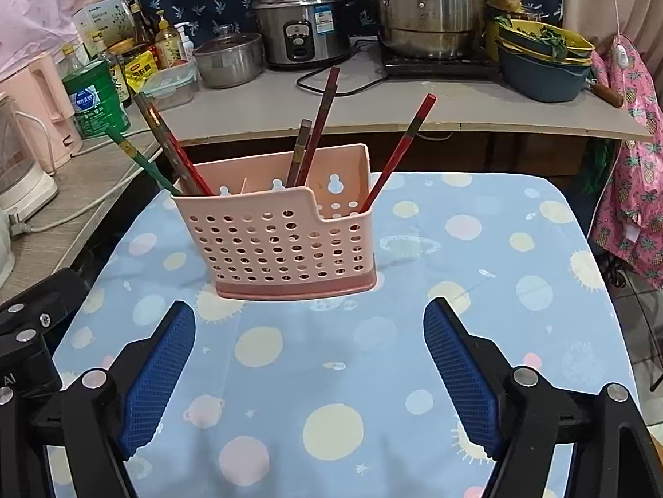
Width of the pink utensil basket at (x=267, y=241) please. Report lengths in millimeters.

176

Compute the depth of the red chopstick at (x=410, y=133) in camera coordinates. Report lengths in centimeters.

27.0

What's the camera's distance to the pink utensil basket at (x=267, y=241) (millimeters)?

333

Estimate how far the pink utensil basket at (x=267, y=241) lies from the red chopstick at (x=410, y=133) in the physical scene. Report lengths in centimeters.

16.3

